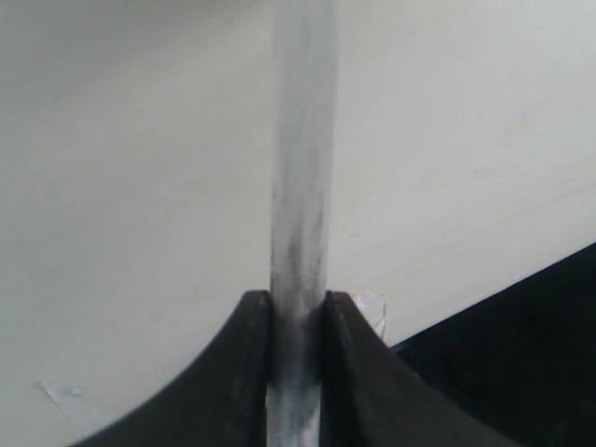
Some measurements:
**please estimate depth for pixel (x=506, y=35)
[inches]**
Estimated at 9.2 in.

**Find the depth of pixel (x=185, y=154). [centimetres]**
It's roughly 23.8 cm from the lens.

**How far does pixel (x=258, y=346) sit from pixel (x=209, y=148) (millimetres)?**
Straight line: 164 mm.

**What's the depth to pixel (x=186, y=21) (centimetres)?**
22.6 cm from the camera.

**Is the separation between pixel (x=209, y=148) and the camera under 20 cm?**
No.

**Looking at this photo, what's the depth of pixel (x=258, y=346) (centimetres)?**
About 8.9 cm from the camera.

